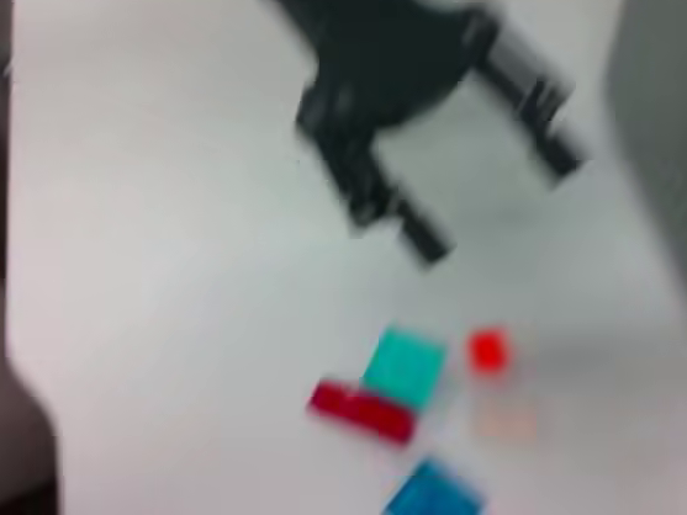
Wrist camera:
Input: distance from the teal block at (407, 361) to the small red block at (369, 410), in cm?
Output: about 3 centimeters
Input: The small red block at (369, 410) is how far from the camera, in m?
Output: about 0.35 meters
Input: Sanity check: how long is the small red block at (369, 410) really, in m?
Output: about 0.05 meters
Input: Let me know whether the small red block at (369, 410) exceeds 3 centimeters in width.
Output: no
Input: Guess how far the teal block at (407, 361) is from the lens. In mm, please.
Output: about 363 millimeters
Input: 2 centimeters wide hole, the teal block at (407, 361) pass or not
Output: no
